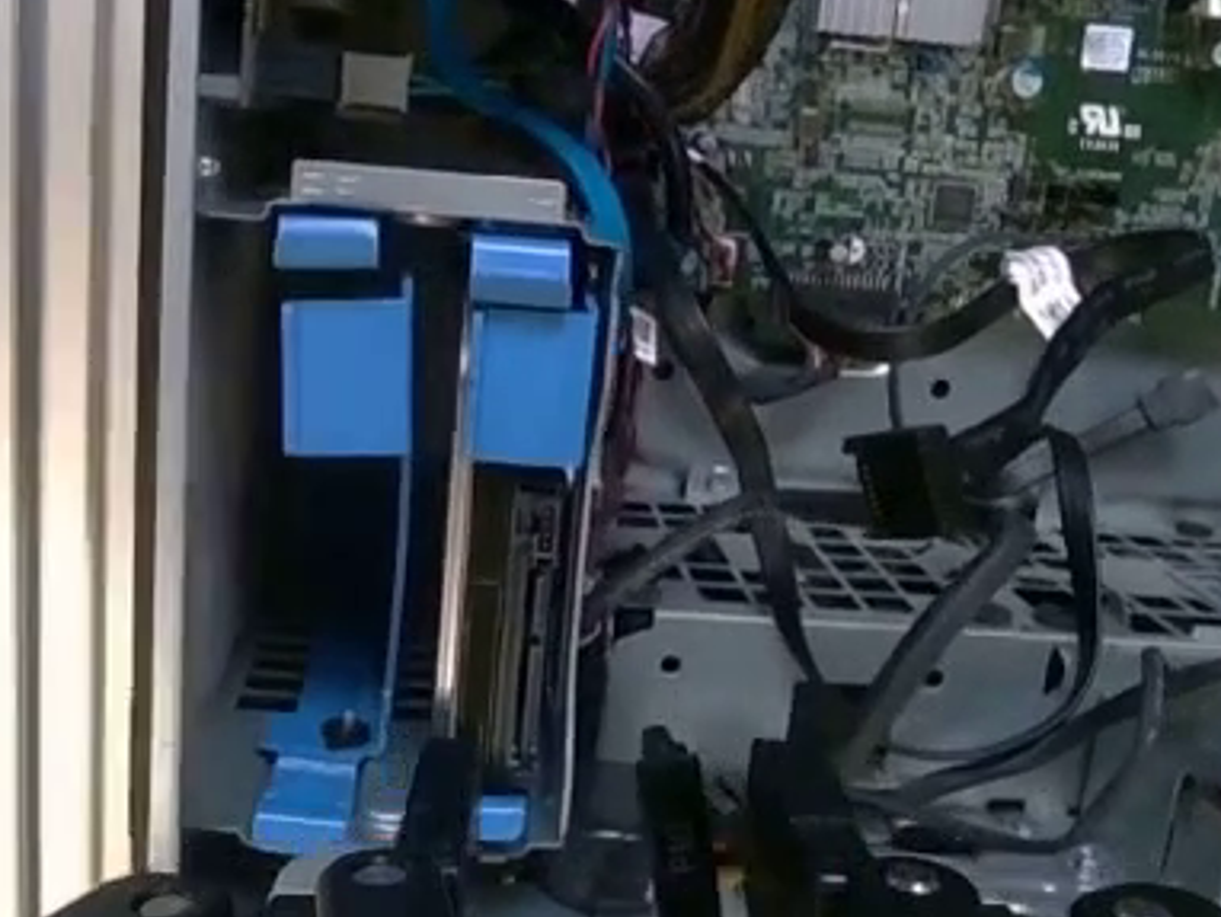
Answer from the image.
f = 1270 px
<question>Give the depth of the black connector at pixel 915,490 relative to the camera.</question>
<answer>6.3 inches</answer>
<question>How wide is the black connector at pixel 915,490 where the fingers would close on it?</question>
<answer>0.5 inches</answer>
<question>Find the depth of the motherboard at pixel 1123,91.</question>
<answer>13.3 inches</answer>
